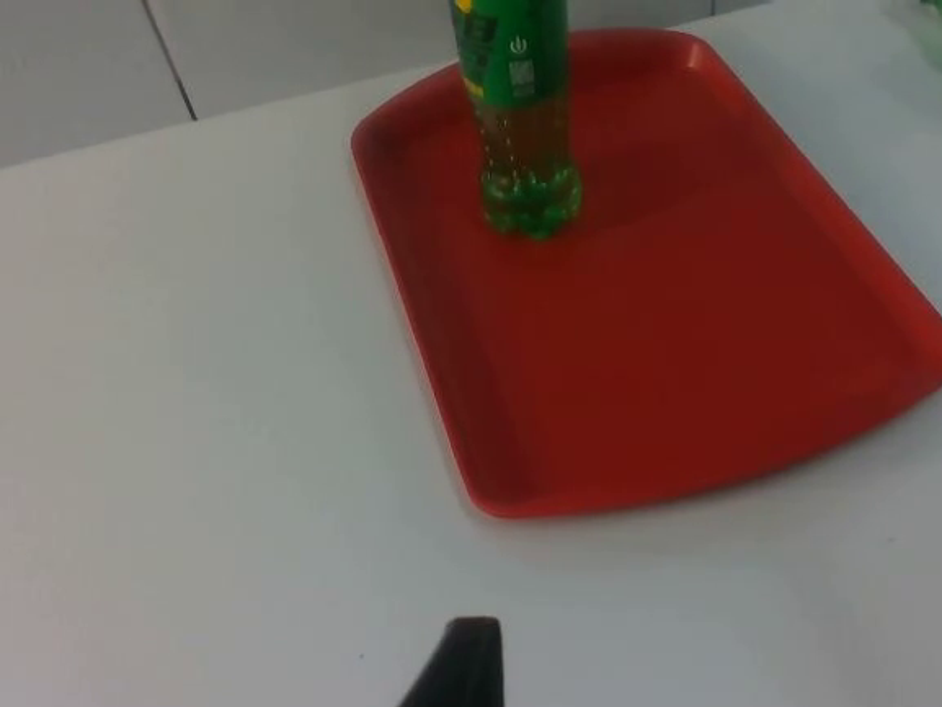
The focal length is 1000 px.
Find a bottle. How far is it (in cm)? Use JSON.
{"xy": [510, 40], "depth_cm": 48.9}
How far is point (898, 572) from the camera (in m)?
0.440
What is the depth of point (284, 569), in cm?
47.0
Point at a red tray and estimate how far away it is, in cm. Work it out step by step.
Location: (715, 327)
Opposite edges: (414, 336), (835, 193)
Apparent span = √((835 − 414)² + (336 − 193)²) = 445 px
Actual span ≈ 25.7 cm
Distance from the camera = focal length × actual span / apparent span = 1000 × 25.7 / 445 = 57.8 cm
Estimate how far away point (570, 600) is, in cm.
44.6
